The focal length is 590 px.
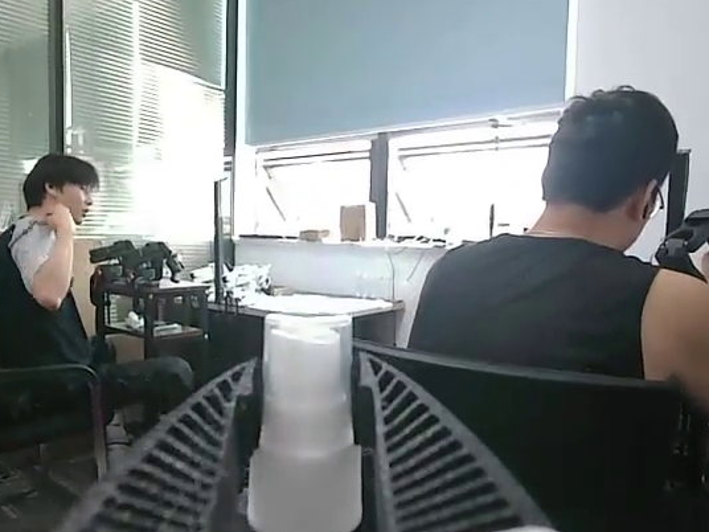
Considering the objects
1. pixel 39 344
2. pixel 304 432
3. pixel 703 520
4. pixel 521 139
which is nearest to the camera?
pixel 304 432

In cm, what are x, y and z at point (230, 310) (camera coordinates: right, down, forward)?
(-49.9, 17.9, 240.9)

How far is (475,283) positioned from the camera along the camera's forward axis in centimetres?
82.5

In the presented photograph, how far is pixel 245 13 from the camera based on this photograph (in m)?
3.785

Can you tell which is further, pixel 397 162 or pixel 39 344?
pixel 397 162

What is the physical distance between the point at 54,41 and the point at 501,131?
230.4 centimetres

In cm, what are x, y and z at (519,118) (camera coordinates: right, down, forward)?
(72.6, -65.0, 263.9)

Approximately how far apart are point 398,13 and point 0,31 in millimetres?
1944

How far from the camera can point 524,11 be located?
102.24 inches

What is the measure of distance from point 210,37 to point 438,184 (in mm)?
1845

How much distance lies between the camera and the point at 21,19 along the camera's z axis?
3.002 meters

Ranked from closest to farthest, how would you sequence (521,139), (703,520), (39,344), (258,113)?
(703,520)
(39,344)
(521,139)
(258,113)

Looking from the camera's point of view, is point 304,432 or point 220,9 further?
point 220,9

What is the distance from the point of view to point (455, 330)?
82.2 cm

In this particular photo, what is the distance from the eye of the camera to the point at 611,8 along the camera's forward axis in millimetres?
2333

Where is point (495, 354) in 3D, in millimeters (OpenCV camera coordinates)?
(183, 115, 772)

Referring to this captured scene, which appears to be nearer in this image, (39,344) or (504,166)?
(39,344)

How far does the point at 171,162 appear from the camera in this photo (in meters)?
3.597

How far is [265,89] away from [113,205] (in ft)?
3.715

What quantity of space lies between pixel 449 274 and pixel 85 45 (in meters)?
3.073

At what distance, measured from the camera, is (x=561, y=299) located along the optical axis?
74.8 centimetres

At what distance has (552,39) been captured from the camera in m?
2.517

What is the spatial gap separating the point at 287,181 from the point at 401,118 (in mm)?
893
